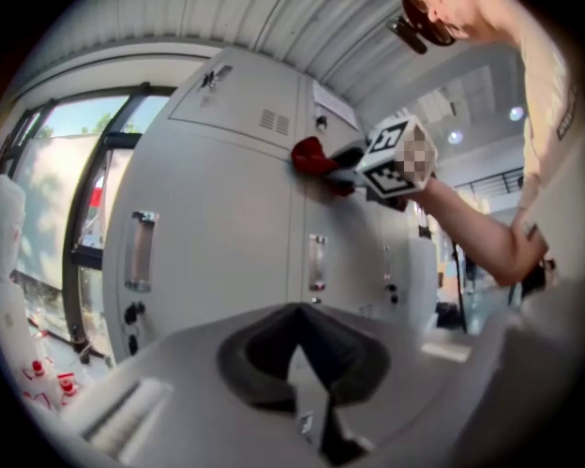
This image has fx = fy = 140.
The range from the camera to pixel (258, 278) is 0.214 meters.
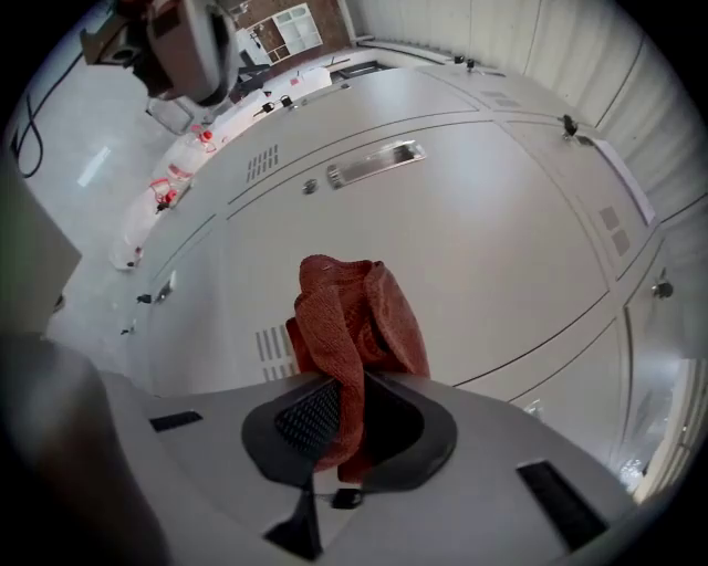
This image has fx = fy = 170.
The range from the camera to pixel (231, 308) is 0.167 meters.
